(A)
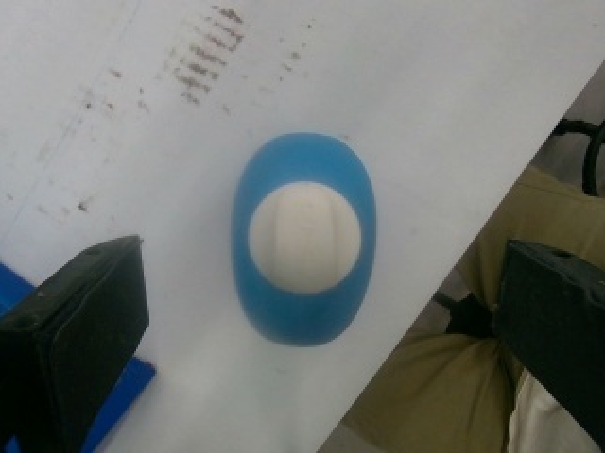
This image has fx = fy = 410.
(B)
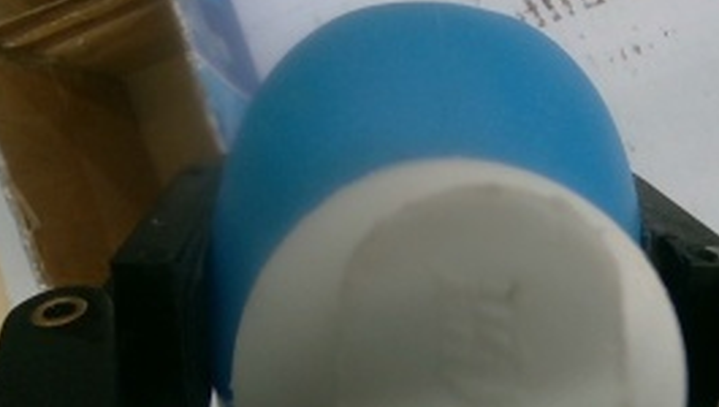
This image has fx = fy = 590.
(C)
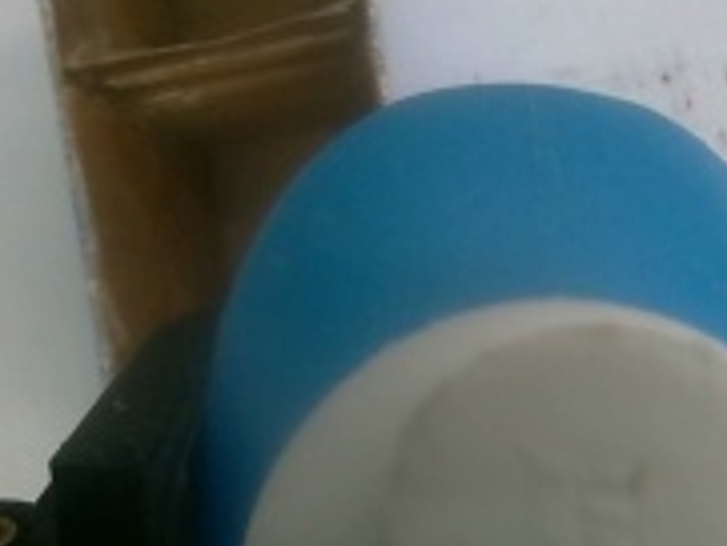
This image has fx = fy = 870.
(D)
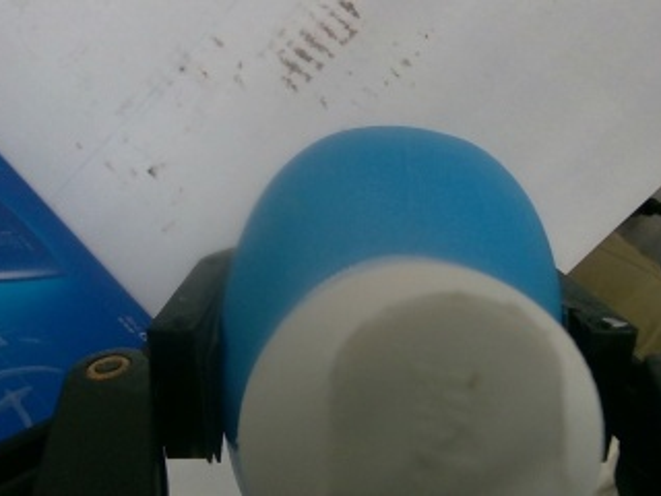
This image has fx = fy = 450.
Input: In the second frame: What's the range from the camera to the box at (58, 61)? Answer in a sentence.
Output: The box at (58, 61) lies at roughly 32.4 centimetres from the camera.
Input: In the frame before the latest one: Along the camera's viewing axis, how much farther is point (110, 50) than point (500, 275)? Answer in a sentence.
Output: From the viewpoint, point (110, 50) is farther than point (500, 275) by approximately 23.6 centimetres.
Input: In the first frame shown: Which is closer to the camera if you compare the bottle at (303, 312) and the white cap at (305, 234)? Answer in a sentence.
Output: Depth-wise, of the bottle at (303, 312) and the white cap at (305, 234), the nearer is the white cap.
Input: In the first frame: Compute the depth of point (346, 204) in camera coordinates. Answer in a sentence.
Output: The camera sees point (346, 204) at a depth of 11.7 centimetres.
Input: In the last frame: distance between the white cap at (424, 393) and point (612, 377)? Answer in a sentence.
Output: The white cap at (424, 393) and point (612, 377) sit about 3.8 centimetres from each other.
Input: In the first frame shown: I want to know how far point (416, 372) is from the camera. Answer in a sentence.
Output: The depth of point (416, 372) is 46.4 centimetres.
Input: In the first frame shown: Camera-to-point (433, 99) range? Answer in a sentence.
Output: Along the camera's viewing axis, point (433, 99) is 30.3 centimetres out.
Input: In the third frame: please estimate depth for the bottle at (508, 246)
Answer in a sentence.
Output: The distance between the lens and the bottle at (508, 246) is 7.6 centimetres.
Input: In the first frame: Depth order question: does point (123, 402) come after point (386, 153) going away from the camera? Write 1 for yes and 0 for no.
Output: 0
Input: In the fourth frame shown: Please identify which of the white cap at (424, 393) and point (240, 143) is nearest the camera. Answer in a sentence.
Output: Depth-wise, of the white cap at (424, 393) and point (240, 143), the nearer is the white cap at (424, 393).
